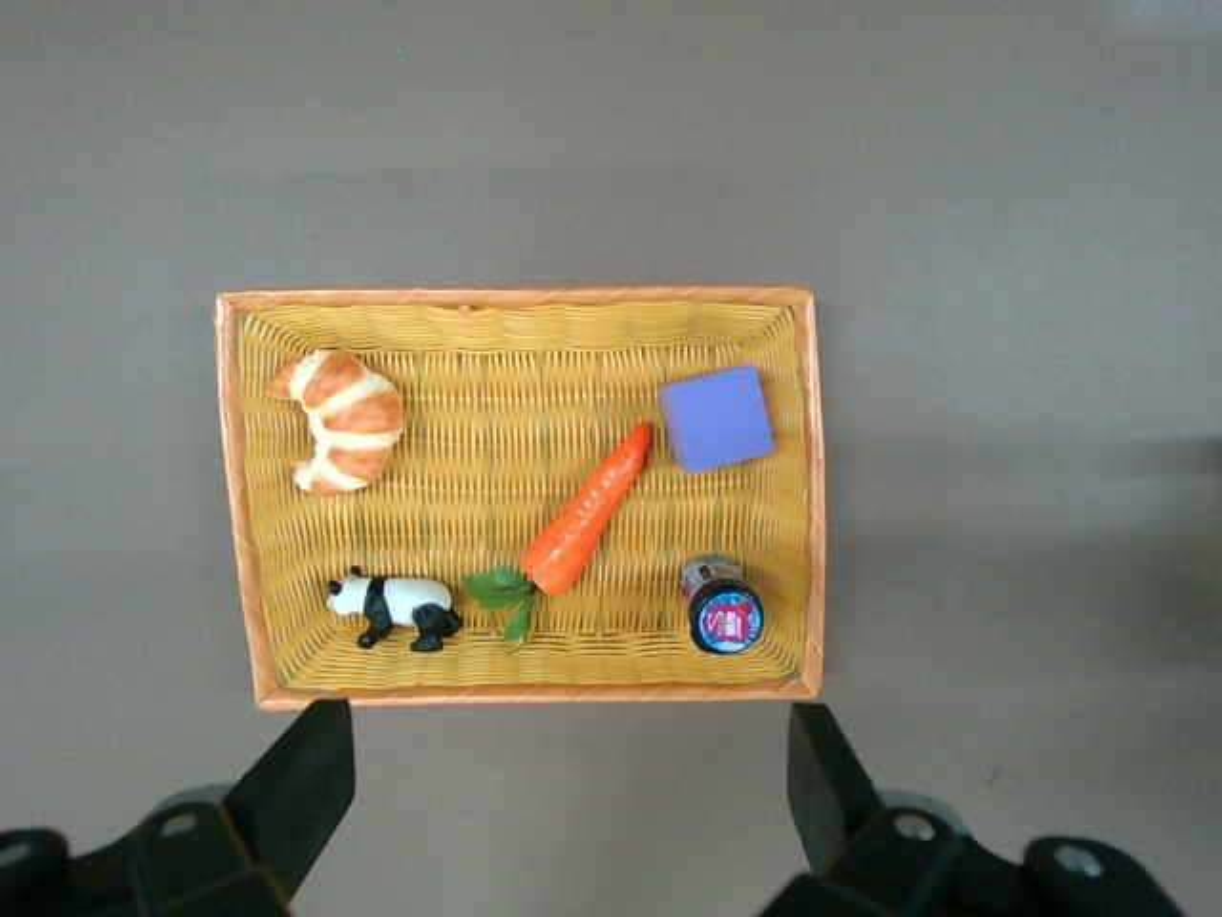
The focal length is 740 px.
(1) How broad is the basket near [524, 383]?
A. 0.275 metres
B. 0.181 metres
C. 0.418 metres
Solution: A. 0.275 metres
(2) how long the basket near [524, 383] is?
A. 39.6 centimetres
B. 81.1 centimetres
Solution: A. 39.6 centimetres
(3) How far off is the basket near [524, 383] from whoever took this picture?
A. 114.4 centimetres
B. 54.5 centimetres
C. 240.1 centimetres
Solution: B. 54.5 centimetres
